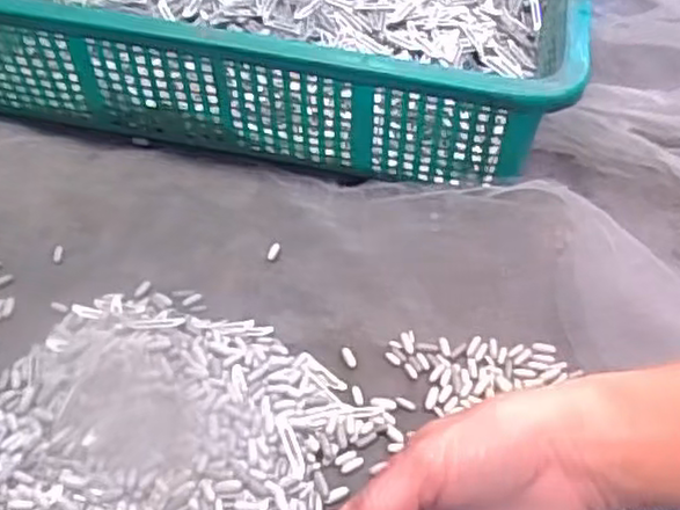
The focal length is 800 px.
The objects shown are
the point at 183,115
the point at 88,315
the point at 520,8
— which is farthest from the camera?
the point at 520,8

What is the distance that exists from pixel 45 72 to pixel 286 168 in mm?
185

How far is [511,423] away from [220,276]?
0.262m

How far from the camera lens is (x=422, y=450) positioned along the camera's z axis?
0.326 m

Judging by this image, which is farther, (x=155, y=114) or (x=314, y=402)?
(x=155, y=114)

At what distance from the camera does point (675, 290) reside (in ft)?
1.533

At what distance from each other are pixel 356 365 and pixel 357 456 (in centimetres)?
5.8

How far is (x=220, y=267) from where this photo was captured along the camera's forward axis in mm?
538

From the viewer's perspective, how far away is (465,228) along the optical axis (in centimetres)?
51.7

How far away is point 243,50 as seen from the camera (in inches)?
19.65

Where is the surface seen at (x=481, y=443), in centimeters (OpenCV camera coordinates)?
(5.7, 7.5, 32.3)

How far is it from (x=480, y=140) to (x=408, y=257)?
0.310 ft

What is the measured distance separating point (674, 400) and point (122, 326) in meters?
0.301

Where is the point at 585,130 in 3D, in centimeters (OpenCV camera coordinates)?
(19.1, -9.6, 60.6)

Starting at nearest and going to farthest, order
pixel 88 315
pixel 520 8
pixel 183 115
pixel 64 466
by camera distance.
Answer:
pixel 64 466
pixel 88 315
pixel 183 115
pixel 520 8

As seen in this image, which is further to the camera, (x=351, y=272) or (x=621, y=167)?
(x=621, y=167)

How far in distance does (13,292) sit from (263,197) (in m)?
0.173

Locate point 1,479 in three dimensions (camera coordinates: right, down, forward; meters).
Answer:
(-0.169, 0.112, 0.420)

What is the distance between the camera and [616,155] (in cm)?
58.5

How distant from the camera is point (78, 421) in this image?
0.438m

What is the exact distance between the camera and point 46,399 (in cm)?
44.9

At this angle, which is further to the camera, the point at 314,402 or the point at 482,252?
the point at 482,252

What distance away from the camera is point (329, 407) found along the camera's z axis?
0.456 meters
